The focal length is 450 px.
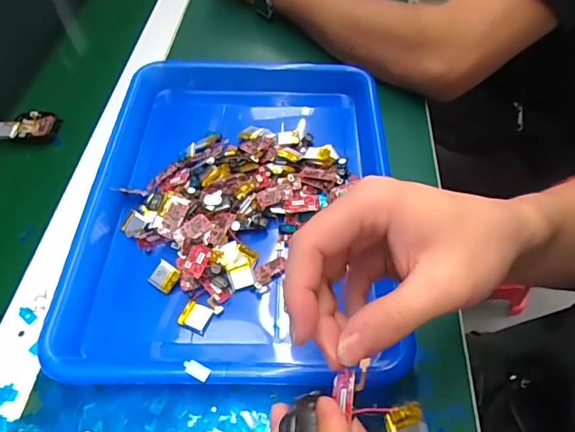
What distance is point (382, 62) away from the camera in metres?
0.479

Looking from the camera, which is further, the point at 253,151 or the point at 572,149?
the point at 572,149

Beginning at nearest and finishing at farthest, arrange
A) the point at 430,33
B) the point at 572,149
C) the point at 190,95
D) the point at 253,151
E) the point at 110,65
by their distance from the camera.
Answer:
the point at 253,151 < the point at 430,33 < the point at 190,95 < the point at 572,149 < the point at 110,65

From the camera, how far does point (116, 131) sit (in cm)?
42.1

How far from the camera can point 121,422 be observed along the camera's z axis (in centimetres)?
29.7

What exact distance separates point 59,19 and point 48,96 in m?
0.189

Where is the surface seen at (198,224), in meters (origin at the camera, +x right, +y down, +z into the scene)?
(-0.071, 0.006, 0.362)

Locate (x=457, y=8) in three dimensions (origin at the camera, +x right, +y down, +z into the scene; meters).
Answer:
(0.164, -0.200, 0.432)

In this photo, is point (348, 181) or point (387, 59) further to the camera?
point (387, 59)

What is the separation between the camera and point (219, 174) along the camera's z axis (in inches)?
15.36

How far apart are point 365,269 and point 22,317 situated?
257 mm

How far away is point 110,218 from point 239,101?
0.198m

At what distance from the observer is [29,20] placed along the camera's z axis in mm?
1084

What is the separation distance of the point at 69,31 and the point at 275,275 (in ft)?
3.441

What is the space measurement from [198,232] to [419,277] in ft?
0.666

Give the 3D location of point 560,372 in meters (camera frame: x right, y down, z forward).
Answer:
(0.205, 0.118, 0.334)

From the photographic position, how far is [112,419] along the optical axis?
0.977 ft

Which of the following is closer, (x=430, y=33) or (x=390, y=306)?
(x=390, y=306)

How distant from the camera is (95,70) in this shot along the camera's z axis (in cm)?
117.2

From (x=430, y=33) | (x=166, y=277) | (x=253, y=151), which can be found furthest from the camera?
(x=430, y=33)

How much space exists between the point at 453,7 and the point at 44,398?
0.474m

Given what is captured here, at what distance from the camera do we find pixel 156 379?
0.946 feet

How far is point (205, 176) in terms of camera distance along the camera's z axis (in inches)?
15.71
